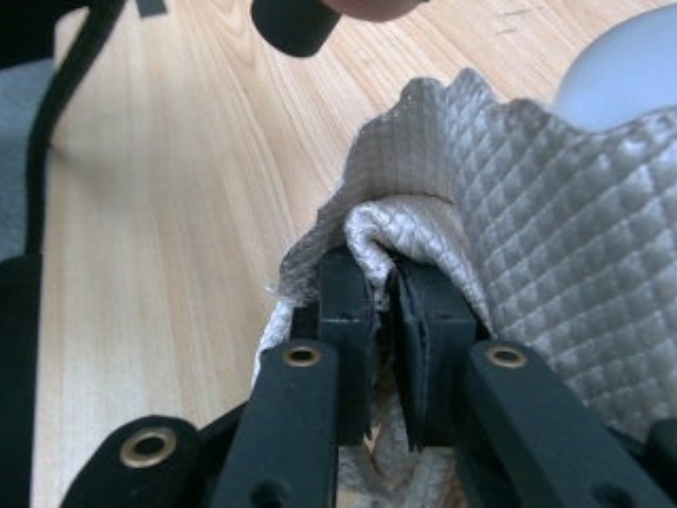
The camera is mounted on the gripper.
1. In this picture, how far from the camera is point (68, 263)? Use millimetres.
The depth is 209 millimetres.
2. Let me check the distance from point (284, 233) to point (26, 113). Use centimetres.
Around 151.8 centimetres, point to point.
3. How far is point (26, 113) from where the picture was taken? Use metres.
Roughly 1.357 metres from the viewpoint.
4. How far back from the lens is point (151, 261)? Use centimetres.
Its depth is about 20.8 centimetres.
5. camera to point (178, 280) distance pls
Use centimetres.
Estimated at 20.1 centimetres.
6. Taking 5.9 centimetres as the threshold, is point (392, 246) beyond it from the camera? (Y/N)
Y
